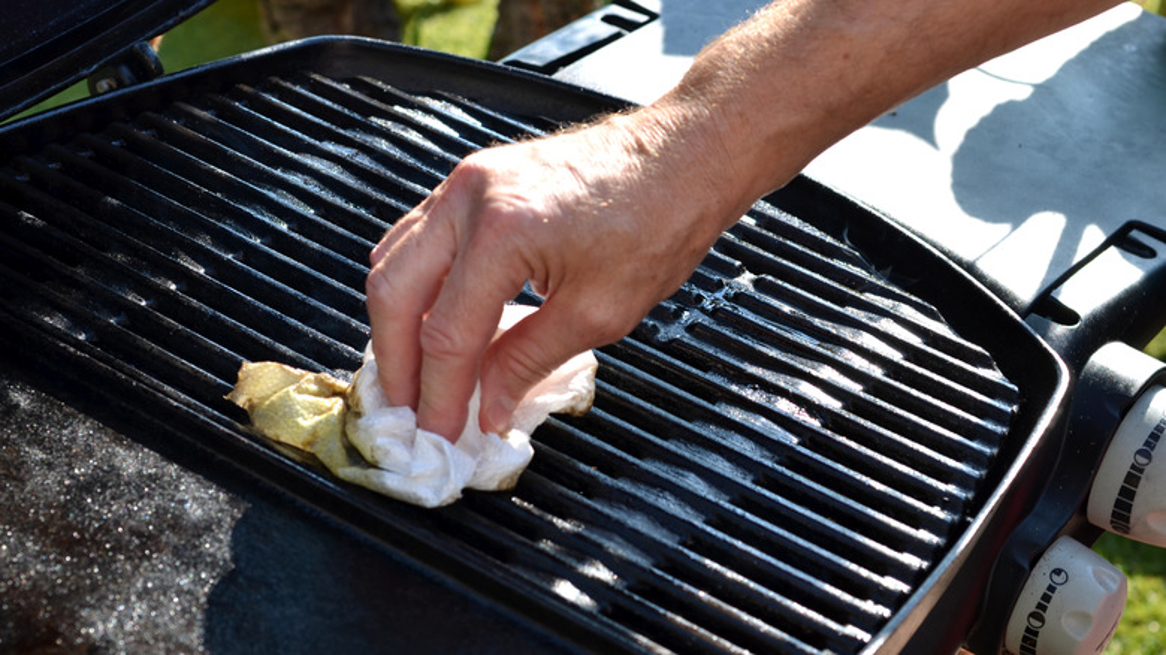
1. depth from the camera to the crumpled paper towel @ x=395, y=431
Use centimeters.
67.0
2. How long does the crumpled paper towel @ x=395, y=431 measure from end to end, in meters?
0.140
